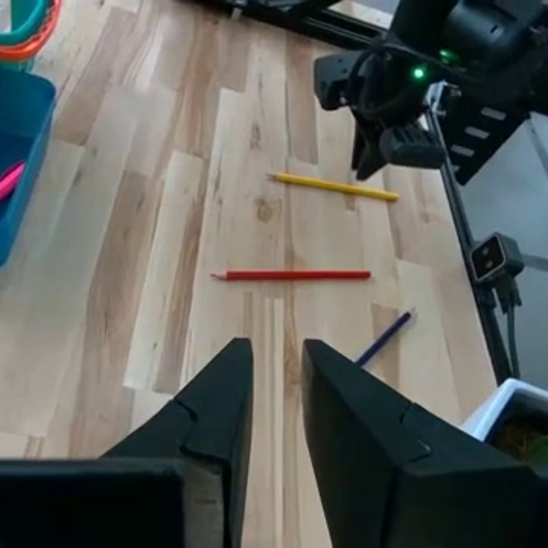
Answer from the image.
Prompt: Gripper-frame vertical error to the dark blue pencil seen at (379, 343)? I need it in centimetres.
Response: You'd move 16.8 centimetres down.

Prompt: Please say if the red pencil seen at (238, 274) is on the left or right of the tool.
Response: Left, no doubt.

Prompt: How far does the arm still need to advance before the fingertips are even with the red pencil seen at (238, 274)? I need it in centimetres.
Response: 35.0 centimetres more.

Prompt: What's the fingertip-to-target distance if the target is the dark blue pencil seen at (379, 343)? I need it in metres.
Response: My estimate: 0.393 metres.

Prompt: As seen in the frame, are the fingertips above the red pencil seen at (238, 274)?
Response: No.

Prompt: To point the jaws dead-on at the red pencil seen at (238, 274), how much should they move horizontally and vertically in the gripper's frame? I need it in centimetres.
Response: Shift 1.2 centimetres left and 10.4 centimetres down.

